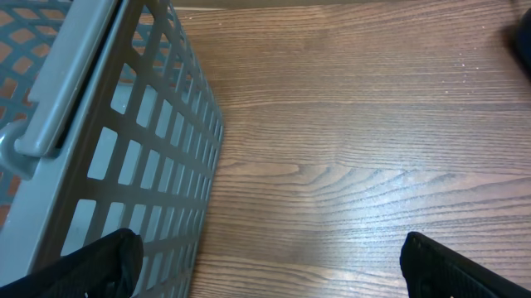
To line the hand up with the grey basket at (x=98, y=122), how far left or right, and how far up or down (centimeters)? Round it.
left by 7, up by 3

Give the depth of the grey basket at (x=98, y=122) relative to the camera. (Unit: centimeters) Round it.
11

